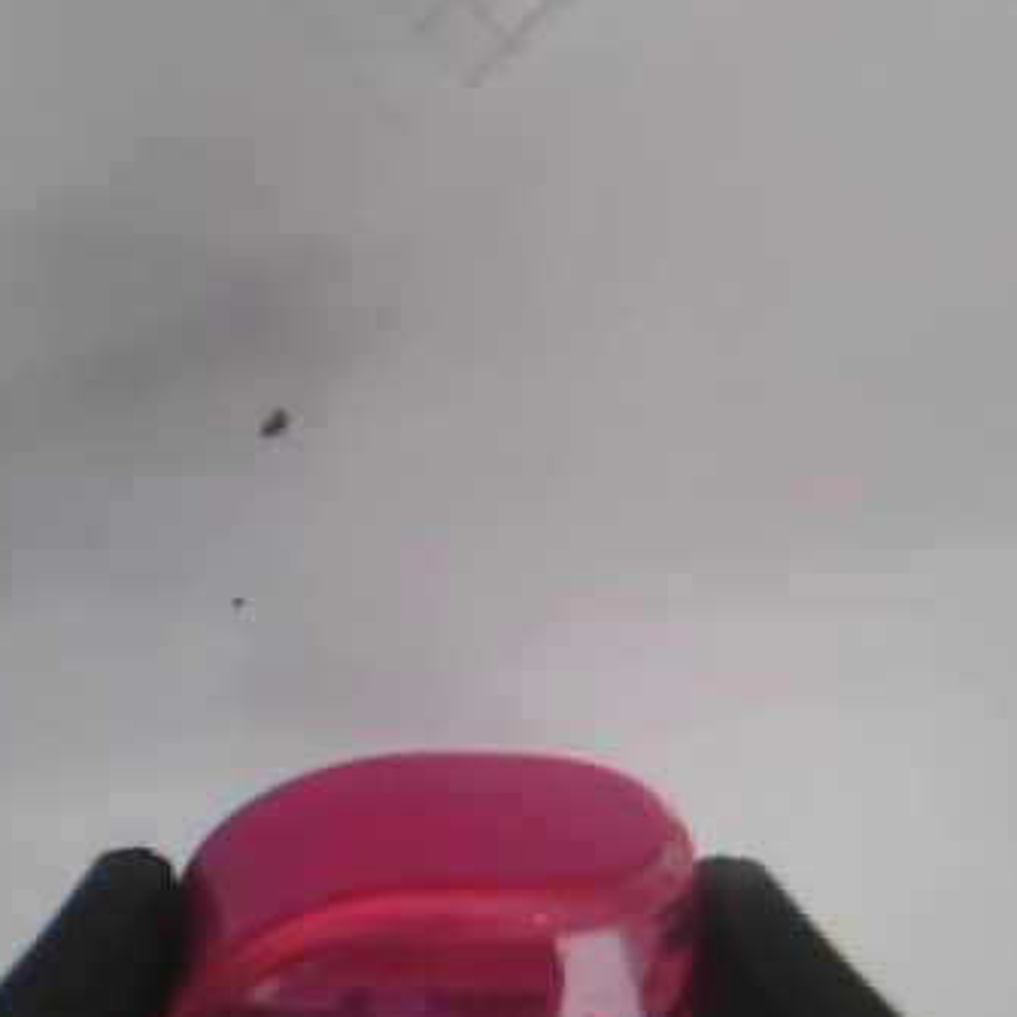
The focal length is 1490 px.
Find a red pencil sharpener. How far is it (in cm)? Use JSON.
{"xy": [432, 1000], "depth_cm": 10.2}
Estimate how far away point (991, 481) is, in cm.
14.8
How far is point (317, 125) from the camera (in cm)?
12.0
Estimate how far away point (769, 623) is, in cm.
15.7
